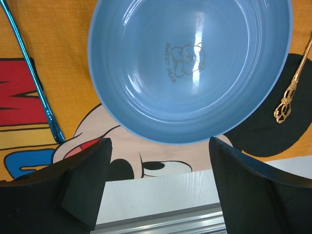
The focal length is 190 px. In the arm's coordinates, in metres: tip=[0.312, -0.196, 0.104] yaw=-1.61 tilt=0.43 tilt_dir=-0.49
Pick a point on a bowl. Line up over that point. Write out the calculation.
Bowl: at (190, 64)
Where the gripper would land: (147, 102)
Error right in the image ≈ 0.049 m
Error up in the image ≈ 0.041 m
Image right, in the arm's axes = (cos(yaw), sin(yaw)) = (cos(-1.61), sin(-1.61)) = (-0.039, -0.999)
Image up, in the arm's axes = (-sin(yaw), cos(yaw)) = (0.999, -0.039)
Move = error right × image right + error up × image up = 0.049 × (-0.039, -0.999) + 0.041 × (0.999, -0.039) = (0.039, -0.051) m
New position = tip + move = (0.312, -0.196) + (0.039, -0.051) = (0.351, -0.247) m
Distance to move = √(0.039² + (-0.051)²) = 0.064 m
Lined up before the move (within 0.02 m)? 0.064 ≥ 0.02, so no
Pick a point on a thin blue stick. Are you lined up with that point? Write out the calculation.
Thin blue stick: at (32, 73)
Where the gripper would land: (147, 102)
Error right in the image ≈ -0.112 m
Error up in the image ≈ 0.041 m
Image right, in the arm's axes = (cos(yaw), sin(yaw)) = (cos(-1.61), sin(-1.61)) = (-0.039, -0.999)
Image up, in the arm's axes = (-sin(yaw), cos(yaw)) = (0.999, -0.039)
Move = error right × image right + error up × image up = -0.112 × (-0.039, -0.999) + 0.041 × (0.999, -0.039) = (0.045, 0.110) m
New position = tip + move = (0.312, -0.196) + (0.045, 0.110) = (0.357, -0.086) m
Distance to move = √(0.045² + 0.110²) = 0.119 m
Lined up (within 0.02 m)? 0.119 ≥ 0.02, so no
